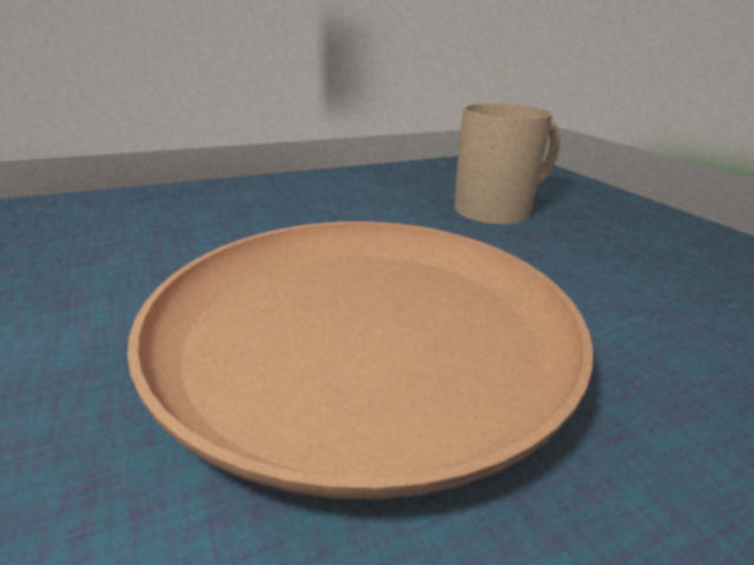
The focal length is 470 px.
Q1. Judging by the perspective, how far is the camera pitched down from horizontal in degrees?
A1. 29

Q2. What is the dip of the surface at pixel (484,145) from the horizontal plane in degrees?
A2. 89

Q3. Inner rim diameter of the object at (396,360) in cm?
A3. 22.2

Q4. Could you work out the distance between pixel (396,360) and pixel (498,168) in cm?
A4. 23.2

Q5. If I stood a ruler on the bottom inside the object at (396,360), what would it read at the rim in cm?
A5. 2.0

